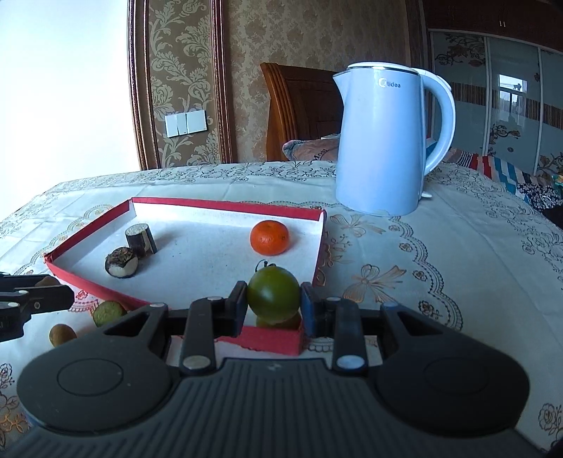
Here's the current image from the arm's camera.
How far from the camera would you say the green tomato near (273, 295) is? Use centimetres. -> 12.9 cm
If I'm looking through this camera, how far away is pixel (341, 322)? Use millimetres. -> 77 mm
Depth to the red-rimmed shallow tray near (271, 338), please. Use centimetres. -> 17.1 cm
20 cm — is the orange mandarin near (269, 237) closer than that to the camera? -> no
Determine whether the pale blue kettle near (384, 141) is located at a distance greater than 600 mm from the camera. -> no
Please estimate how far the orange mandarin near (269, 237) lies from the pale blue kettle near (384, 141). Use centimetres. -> 22.3 cm
